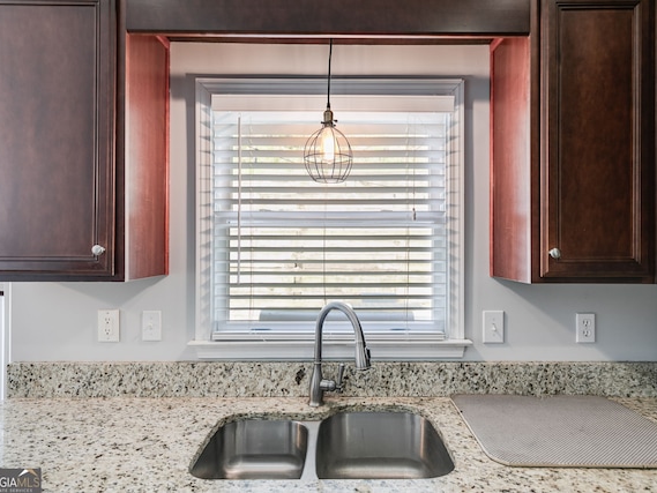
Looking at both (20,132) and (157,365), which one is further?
(157,365)

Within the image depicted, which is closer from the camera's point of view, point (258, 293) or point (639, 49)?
point (639, 49)

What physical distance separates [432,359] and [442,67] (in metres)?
1.07

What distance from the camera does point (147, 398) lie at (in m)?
1.57

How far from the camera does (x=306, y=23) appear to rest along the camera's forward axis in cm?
132

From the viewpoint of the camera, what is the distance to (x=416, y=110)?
163cm

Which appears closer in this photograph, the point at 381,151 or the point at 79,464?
the point at 79,464

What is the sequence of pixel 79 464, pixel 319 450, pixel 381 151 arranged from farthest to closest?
pixel 381 151 → pixel 319 450 → pixel 79 464

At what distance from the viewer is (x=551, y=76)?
130cm

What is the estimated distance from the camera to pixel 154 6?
4.36 ft

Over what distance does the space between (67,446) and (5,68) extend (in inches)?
42.6

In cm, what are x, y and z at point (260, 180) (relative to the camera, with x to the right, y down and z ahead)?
(-25, -25, 168)

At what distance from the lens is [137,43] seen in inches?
55.0

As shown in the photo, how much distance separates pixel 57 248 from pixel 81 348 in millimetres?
486

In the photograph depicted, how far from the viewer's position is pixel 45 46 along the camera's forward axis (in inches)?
51.5

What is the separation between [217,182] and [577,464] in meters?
1.42

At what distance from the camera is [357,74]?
1635mm

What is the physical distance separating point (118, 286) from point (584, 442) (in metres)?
1.57

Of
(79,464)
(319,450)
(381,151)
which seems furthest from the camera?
(381,151)

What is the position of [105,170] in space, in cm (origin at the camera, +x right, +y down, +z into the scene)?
(-65, -22, 131)

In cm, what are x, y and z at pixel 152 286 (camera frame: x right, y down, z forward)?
(-64, 15, 164)

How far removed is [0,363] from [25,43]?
47.9 inches

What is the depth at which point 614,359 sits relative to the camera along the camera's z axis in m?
1.62
